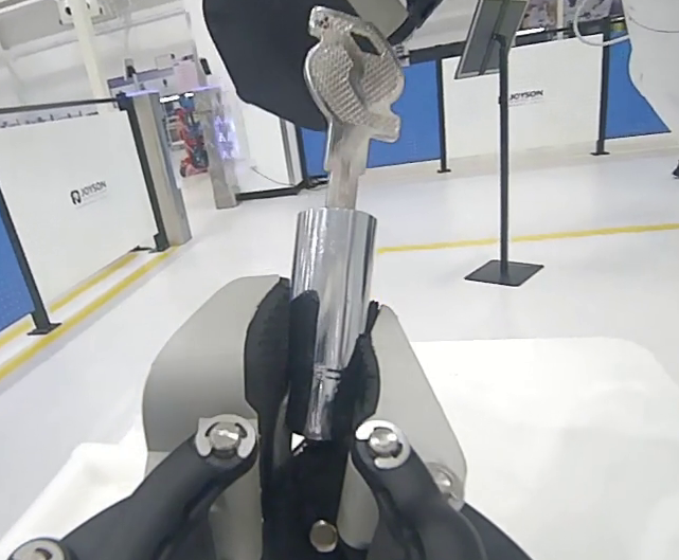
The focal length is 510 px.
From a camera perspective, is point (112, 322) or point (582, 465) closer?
point (582, 465)

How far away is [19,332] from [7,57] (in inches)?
143.04

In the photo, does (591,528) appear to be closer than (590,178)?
Yes

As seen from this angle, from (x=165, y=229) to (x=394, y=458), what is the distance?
4.17 metres

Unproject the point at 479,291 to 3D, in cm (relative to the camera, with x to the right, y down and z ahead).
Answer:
(64.2, 5.7, 244.1)

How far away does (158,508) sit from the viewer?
6.7cm

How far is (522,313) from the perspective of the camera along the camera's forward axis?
7.146ft

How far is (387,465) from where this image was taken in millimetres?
84

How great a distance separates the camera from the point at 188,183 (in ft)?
17.31

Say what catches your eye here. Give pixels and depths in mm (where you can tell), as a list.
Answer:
- silver key (357, 79)
- chrome lock cylinder (335, 304): 115 mm

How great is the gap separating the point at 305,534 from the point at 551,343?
0.62m

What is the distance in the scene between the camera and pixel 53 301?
111.35 inches

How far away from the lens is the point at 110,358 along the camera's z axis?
2.21m

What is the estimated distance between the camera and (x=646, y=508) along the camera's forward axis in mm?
404

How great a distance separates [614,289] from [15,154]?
299.7 cm

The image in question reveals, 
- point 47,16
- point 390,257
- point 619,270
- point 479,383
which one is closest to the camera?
point 479,383

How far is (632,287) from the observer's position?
2293mm

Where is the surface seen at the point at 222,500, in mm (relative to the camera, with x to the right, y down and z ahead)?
(-18, 34, 75)
